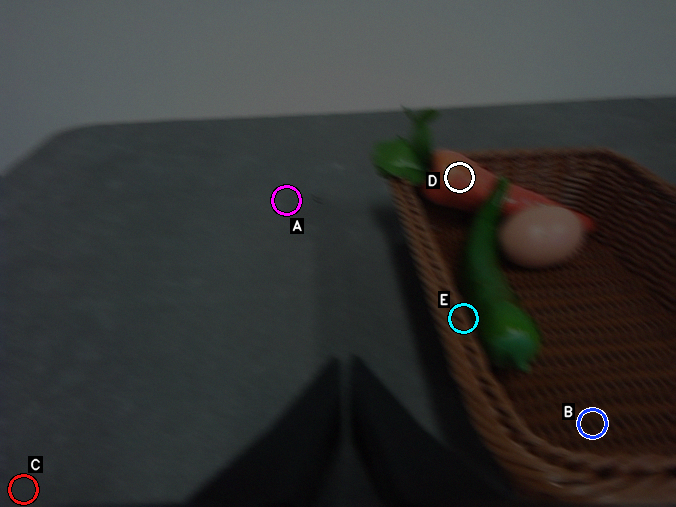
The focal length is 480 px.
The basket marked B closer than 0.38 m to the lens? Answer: Yep.
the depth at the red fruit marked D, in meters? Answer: About 0.363 m.
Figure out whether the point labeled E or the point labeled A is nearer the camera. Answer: The point labeled E.
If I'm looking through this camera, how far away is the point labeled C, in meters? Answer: About 0.229 m.
